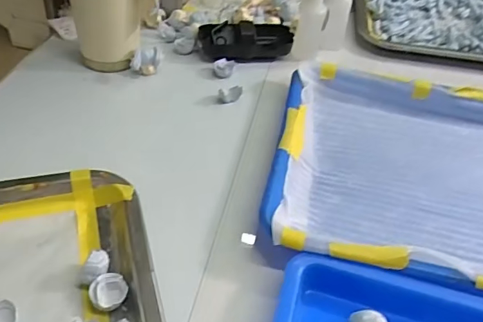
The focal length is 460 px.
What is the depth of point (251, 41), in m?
0.530
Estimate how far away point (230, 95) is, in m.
0.480
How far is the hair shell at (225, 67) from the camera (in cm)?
52.6
